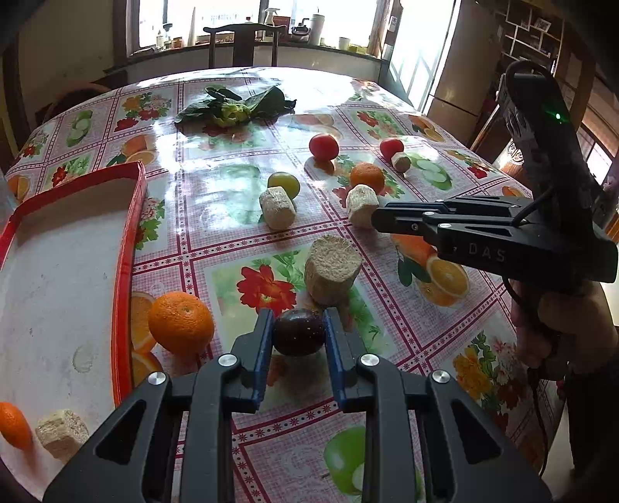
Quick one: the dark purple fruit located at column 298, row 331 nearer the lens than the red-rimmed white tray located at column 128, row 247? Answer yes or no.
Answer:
Yes
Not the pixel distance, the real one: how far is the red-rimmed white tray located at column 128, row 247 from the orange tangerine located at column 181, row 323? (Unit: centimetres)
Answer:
It comes to 7.5cm.
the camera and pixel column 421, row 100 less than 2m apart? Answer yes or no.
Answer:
Yes
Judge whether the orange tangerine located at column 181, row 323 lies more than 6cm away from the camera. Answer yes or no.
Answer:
Yes
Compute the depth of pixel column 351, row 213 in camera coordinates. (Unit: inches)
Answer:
The camera is 7.5in from pixel column 351, row 213.
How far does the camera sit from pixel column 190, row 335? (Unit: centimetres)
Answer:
I'd estimate 10.1cm.
